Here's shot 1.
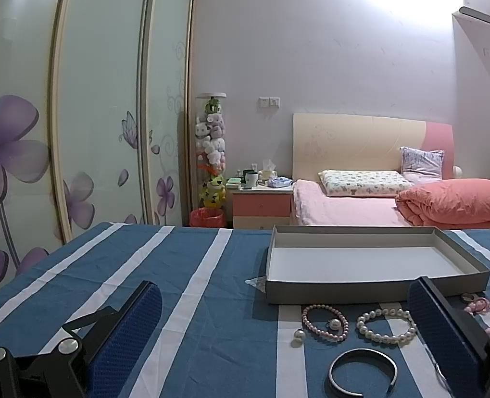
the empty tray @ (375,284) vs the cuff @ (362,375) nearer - the cuff
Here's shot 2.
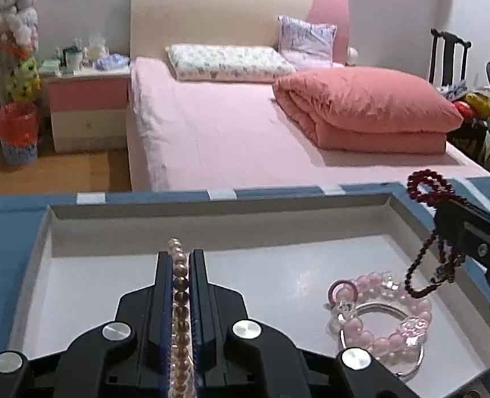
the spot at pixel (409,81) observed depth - 51.8 inches
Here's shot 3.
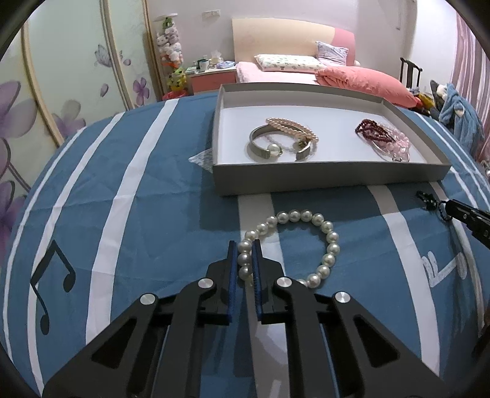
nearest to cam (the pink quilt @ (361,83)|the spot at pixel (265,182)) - the spot at pixel (265,182)
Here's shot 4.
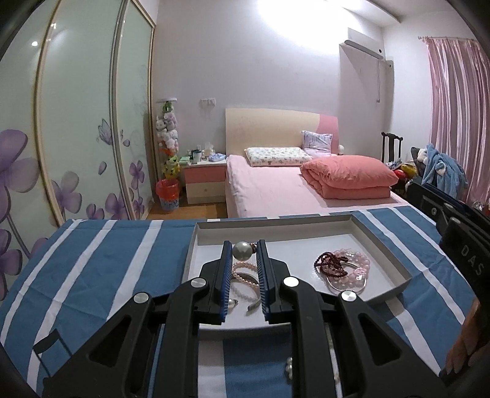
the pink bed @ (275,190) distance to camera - 52.5 inches
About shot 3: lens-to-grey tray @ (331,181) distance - 5.9 inches
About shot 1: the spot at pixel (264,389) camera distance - 8.9 inches
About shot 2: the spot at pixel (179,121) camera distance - 49.6 inches
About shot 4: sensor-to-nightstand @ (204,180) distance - 77.4 inches
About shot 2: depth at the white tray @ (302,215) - 12.6 inches
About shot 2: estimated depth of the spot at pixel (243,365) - 2.9 inches
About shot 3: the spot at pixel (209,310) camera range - 2.5 inches
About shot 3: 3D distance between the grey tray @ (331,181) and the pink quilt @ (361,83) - 47.3 inches
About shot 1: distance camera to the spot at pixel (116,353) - 3.0 inches
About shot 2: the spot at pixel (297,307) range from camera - 9.8 inches
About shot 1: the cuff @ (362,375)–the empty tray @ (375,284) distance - 5.1 inches
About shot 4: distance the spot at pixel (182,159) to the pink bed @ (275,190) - 46.2 inches
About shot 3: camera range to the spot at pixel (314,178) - 5.8 inches
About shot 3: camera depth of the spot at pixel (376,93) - 34.0 inches
